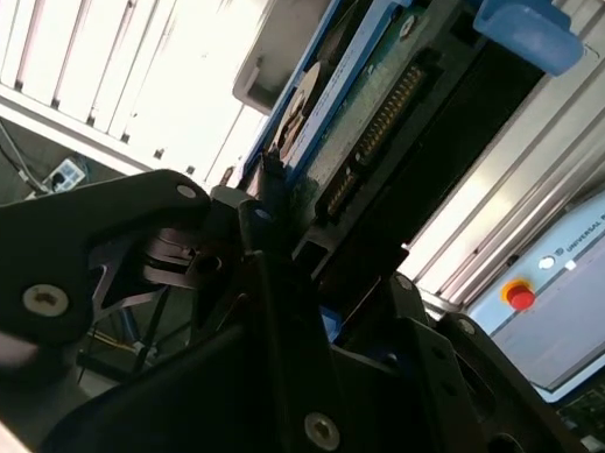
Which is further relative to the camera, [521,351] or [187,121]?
[521,351]

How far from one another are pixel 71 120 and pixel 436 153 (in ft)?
1.609

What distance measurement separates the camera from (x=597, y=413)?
1885 mm

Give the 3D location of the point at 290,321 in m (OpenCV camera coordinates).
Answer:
(-0.002, 0.017, 0.082)

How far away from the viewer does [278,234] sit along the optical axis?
0.382 feet

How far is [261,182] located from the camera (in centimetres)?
14.7

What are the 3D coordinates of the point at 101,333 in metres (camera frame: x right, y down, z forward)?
(-0.743, 0.398, 1.665)

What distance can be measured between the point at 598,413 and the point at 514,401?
223.4cm

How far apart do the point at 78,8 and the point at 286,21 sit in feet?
0.669

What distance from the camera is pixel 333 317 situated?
0.413ft

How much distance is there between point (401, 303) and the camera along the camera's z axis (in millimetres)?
116

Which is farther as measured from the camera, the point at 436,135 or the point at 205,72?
the point at 205,72

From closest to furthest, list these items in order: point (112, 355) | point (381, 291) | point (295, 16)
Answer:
1. point (381, 291)
2. point (295, 16)
3. point (112, 355)

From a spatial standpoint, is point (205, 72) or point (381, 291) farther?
point (205, 72)

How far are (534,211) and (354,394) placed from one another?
1.825 feet

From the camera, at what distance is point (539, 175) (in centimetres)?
54.4

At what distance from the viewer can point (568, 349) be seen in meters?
0.635

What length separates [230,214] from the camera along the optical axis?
0.119 m

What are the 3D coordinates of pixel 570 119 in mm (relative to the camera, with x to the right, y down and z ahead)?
(289, -116, 512)

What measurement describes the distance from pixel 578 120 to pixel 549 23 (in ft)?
1.637

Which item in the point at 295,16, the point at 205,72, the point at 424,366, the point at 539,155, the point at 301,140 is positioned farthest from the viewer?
the point at 539,155

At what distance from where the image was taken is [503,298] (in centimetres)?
57.9

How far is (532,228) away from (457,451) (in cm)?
56.9
